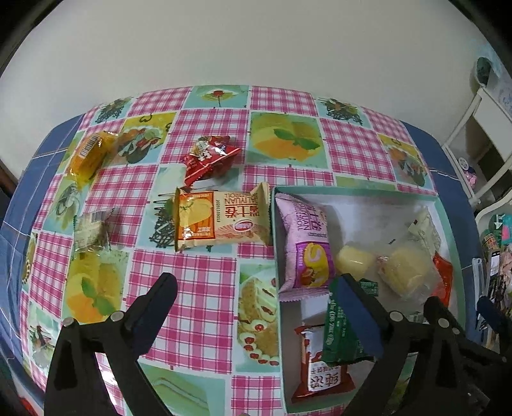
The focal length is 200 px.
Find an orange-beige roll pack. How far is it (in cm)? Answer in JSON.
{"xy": [221, 219], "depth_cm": 18.2}
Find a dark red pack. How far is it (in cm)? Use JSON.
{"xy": [208, 157], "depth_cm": 20.7}
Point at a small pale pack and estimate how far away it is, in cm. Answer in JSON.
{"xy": [91, 229], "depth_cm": 17.9}
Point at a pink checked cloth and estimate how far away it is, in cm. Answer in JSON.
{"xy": [198, 288], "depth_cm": 18.3}
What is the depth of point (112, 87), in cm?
28.2
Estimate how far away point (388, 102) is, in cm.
32.0
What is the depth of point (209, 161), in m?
0.205
